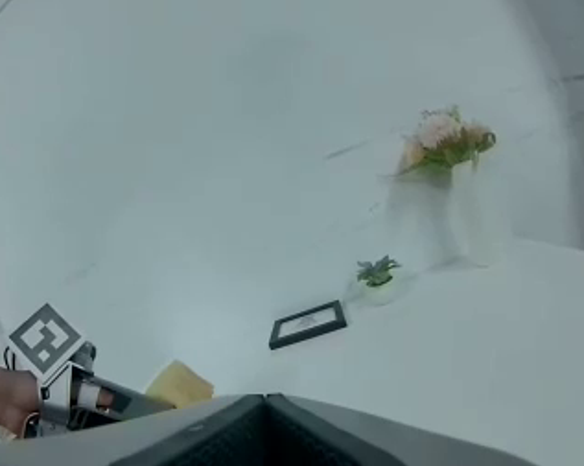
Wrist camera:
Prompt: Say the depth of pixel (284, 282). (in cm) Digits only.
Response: 61.5

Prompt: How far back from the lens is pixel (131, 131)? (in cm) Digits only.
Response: 59.9

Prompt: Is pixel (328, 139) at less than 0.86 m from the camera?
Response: Yes.

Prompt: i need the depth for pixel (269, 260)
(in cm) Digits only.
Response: 61.1

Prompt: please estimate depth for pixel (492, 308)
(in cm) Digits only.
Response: 36.1

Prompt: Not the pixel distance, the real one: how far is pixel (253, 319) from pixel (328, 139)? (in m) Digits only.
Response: 0.439

